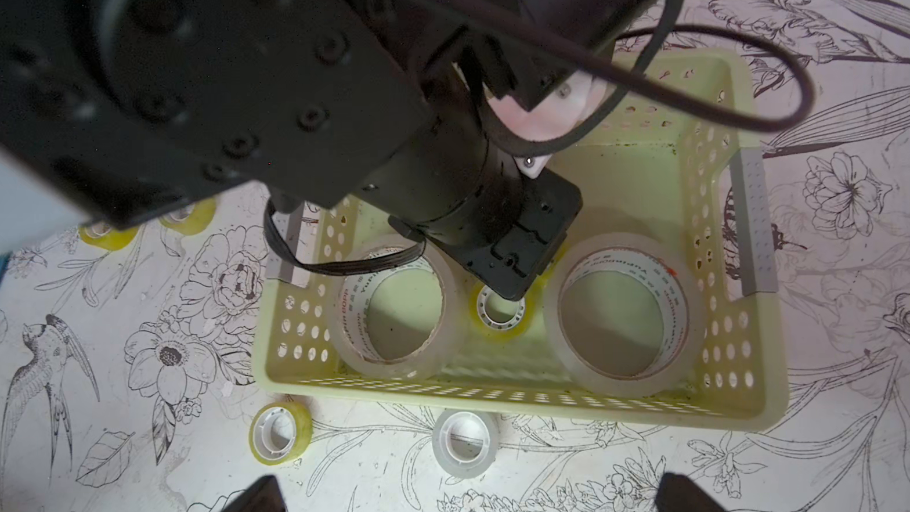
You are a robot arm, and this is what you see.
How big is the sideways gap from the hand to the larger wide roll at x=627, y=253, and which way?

10.4cm to the right.

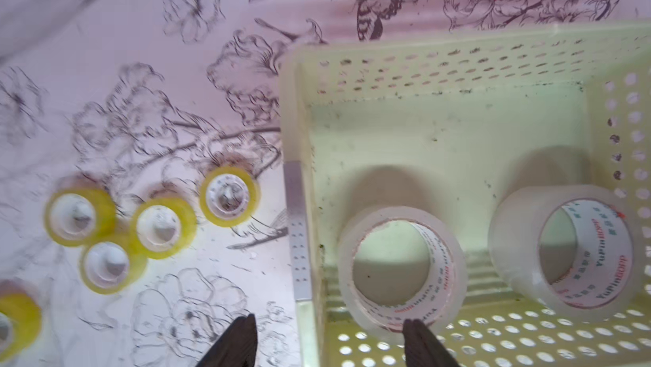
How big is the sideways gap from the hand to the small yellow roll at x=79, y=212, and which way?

22.0cm to the left.

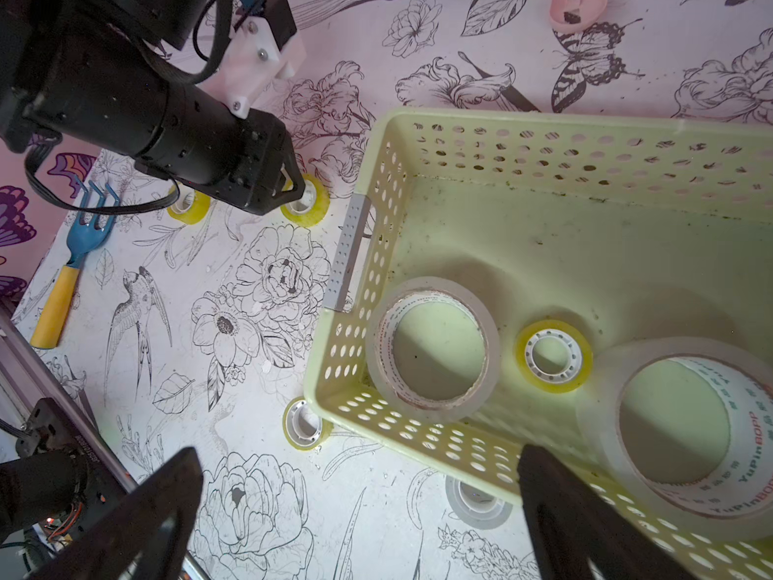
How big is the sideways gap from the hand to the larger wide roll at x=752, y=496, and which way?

21.4cm to the right.

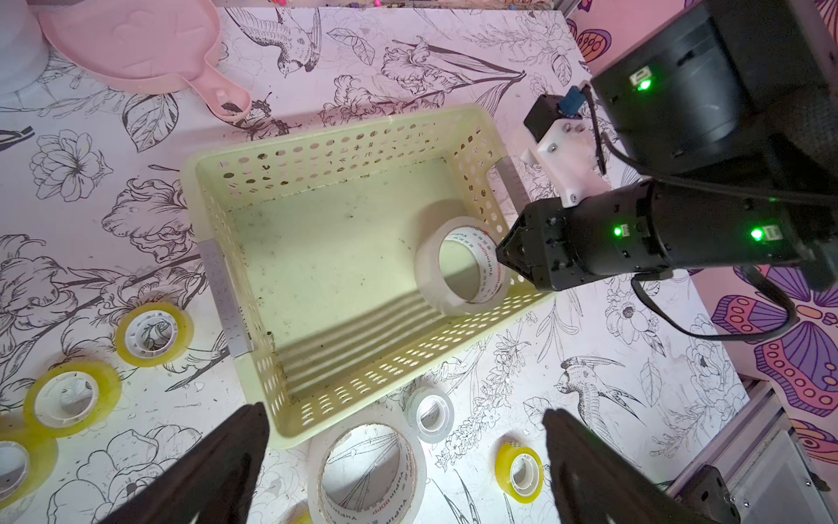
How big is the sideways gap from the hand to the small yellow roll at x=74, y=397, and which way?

25.7cm to the left.

